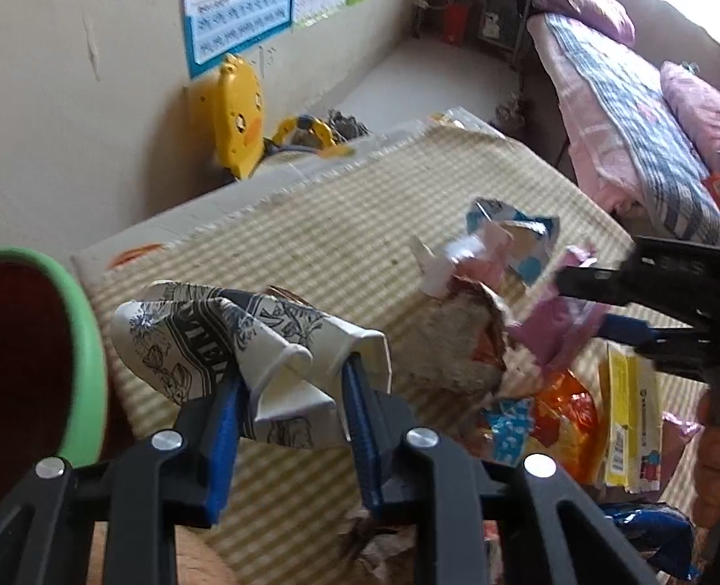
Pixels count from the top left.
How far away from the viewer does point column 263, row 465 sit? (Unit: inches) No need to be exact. 9 inches
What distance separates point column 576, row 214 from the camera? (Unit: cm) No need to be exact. 42 centimetres
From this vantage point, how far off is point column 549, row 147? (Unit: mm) 1202 millimetres
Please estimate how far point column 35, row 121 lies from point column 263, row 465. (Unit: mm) 472 millimetres
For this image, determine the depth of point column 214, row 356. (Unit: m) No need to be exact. 0.12 metres
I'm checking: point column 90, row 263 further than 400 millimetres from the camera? no
